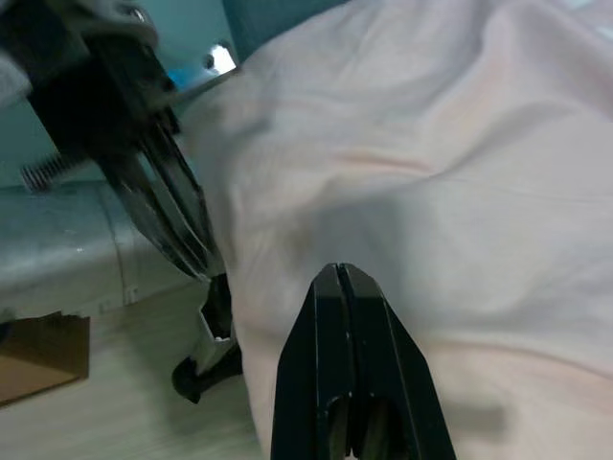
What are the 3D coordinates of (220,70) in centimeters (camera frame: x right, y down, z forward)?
(-3.5, -6.3, 15.9)

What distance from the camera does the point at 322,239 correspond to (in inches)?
7.45

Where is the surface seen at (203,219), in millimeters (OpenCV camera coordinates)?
(-50, -3, 188)

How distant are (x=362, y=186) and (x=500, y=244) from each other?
6.9 centimetres

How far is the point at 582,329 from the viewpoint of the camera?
140mm

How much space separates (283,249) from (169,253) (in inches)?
2.08

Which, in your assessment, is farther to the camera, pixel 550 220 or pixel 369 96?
pixel 369 96

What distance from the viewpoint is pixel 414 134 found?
0.669 feet

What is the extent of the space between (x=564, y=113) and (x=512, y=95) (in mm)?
26

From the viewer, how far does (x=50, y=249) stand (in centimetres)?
26.0

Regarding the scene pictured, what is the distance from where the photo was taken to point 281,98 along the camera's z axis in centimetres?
24.8

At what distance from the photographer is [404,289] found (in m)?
0.17

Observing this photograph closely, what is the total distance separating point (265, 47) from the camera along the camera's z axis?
0.28 metres

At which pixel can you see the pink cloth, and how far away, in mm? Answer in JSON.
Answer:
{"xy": [430, 162], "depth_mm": 192}

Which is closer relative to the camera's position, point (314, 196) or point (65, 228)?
point (314, 196)

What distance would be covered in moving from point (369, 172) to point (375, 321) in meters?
0.13

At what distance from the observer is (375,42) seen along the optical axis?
25.1cm

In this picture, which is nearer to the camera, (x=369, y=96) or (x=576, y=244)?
(x=576, y=244)
